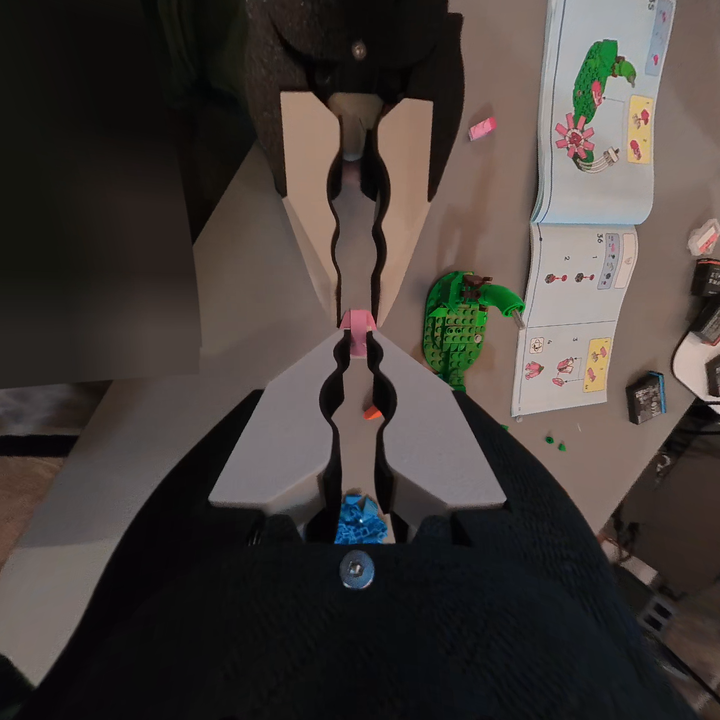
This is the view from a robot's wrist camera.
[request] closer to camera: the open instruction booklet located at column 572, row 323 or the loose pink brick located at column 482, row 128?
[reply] The loose pink brick
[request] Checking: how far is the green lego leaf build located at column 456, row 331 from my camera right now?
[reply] Roughly 27.1cm
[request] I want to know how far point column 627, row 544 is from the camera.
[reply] Roughly 44.0cm
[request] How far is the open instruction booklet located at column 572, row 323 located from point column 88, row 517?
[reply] Roughly 47.5cm
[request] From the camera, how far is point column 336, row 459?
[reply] Roughly 7.7cm
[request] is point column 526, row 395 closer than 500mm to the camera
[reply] Yes
